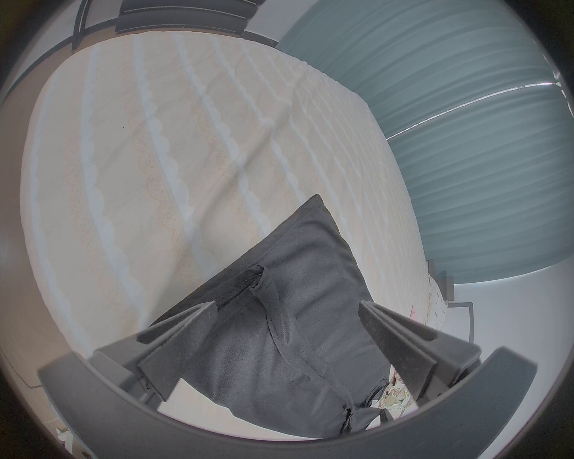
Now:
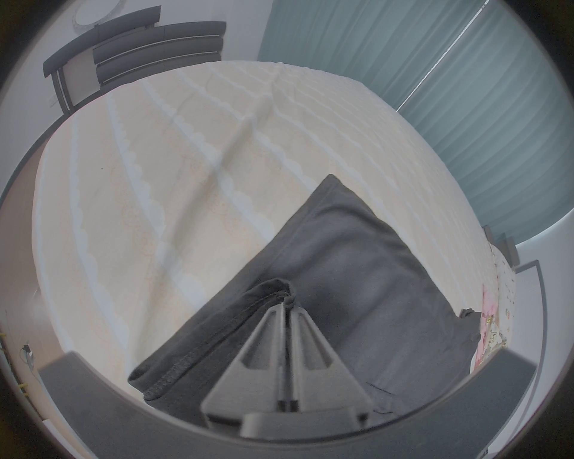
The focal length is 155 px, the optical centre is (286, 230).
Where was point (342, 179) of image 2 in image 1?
[324, 200]
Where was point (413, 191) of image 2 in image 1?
[373, 218]
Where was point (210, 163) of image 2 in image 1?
[233, 160]
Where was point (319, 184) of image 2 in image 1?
[307, 200]
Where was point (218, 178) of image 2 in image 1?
[238, 176]
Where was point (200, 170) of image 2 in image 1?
[224, 164]
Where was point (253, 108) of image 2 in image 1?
[274, 113]
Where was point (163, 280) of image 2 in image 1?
[185, 252]
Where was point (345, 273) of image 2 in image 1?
[310, 269]
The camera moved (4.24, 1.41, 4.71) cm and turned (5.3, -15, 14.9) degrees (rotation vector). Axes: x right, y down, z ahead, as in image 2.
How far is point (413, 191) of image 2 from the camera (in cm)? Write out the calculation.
In image 1: (373, 218)
Lens distortion: too large to triangulate
Estimated depth: about 26.3 cm
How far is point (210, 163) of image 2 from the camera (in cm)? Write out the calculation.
In image 1: (233, 160)
Lens distortion: too large to triangulate
Estimated depth: about 13.8 cm
